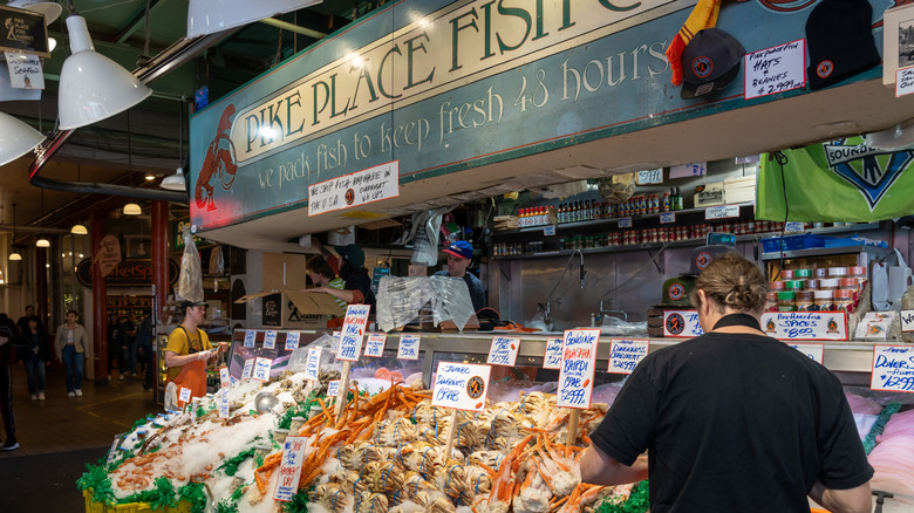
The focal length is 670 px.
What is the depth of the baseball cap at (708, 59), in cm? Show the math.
Edge pixels: (712, 27), (712, 97)
Real size ~ 24.1 cm
Apparent size = 97 - 27 = 70 px
Depth = focal length * real size / apparent size = 670 * 24.1 / 70 = 230.7 cm
